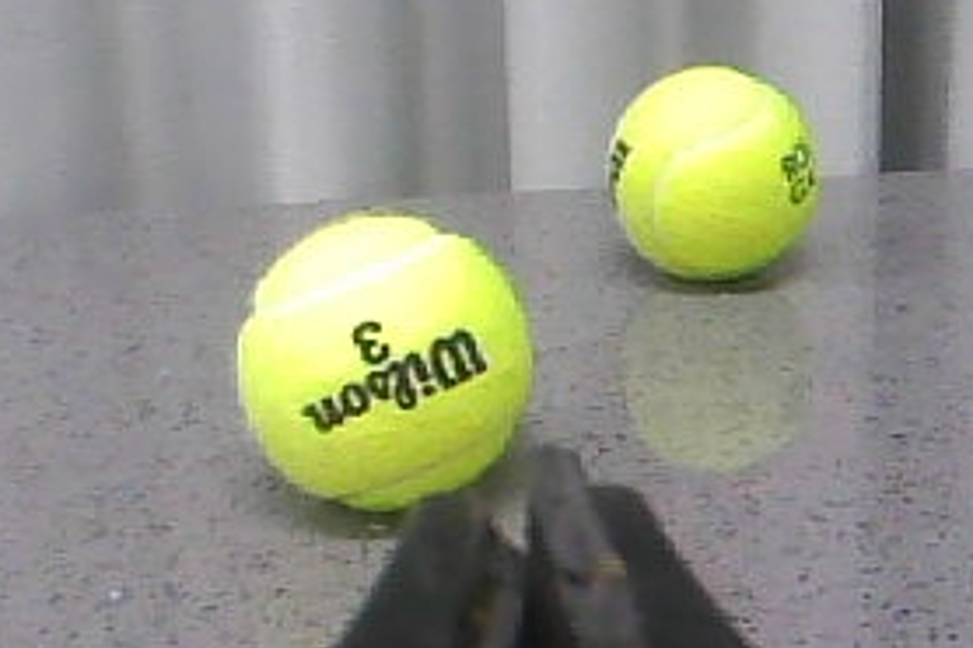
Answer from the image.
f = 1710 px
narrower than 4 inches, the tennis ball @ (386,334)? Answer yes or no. yes
